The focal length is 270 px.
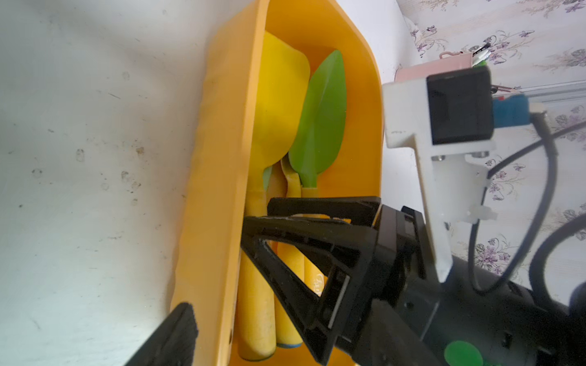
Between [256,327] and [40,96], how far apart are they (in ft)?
0.554

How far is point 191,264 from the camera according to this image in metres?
0.151

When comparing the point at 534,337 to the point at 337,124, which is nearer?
the point at 534,337

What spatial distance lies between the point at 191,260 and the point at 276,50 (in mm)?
142

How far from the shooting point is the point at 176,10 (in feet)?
0.534

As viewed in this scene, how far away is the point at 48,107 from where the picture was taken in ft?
0.392

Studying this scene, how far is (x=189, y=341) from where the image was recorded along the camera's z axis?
94 mm

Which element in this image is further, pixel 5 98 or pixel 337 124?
pixel 337 124

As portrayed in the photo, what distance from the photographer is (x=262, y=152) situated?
0.664 feet

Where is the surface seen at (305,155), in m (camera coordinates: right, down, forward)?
(0.010, -0.023, 0.235)

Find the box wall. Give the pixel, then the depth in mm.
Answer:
[216, 216], 137 mm

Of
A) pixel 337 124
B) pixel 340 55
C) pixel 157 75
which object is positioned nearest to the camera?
pixel 157 75

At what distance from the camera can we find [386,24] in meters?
0.448

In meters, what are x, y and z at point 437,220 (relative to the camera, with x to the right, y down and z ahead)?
(0.065, 0.015, 0.125)

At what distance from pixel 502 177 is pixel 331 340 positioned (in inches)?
34.94

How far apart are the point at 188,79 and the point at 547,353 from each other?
0.223 metres

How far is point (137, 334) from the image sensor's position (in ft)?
0.507

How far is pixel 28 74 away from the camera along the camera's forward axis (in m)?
0.114
